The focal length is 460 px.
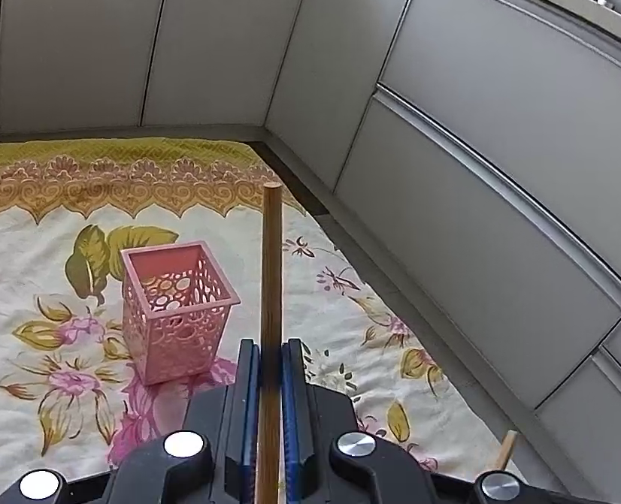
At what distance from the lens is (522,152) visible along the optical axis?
2.538 feet

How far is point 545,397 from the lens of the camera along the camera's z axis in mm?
785

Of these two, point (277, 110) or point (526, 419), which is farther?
point (277, 110)

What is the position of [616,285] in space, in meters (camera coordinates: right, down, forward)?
(0.517, 0.059, 0.656)

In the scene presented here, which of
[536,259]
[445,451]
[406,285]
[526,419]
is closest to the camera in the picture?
[445,451]

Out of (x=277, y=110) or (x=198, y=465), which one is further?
(x=277, y=110)

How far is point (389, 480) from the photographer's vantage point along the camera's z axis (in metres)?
0.071

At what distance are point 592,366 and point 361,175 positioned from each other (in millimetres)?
688

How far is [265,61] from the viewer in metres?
1.269

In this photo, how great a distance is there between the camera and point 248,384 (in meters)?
0.099

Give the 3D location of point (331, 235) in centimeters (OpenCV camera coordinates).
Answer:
(5.7, -4.4, 123.5)

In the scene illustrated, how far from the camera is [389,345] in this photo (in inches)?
20.30

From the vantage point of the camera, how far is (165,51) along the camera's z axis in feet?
3.525

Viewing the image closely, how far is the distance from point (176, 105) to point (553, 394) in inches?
45.98

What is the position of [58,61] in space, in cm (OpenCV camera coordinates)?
(-59.7, -45.8, 92.4)

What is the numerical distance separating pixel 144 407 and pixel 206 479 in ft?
1.071

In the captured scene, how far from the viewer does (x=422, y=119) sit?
37.26 inches

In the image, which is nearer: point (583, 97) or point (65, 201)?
point (65, 201)

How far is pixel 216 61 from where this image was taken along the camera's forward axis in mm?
1182

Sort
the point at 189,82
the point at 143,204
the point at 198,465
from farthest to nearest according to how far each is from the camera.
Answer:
the point at 189,82
the point at 143,204
the point at 198,465

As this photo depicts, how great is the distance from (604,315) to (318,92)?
89.2cm

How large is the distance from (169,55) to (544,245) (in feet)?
3.245

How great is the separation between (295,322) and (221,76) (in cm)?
95.1
